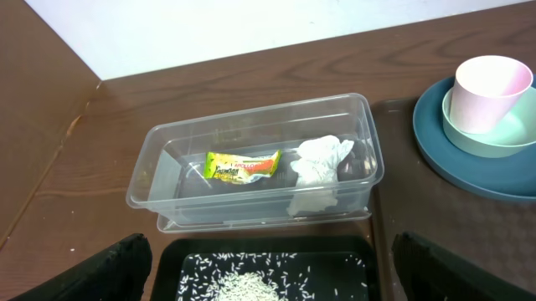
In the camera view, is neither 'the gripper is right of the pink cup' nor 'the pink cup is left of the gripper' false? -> no
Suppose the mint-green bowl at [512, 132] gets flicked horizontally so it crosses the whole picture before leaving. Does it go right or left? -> left
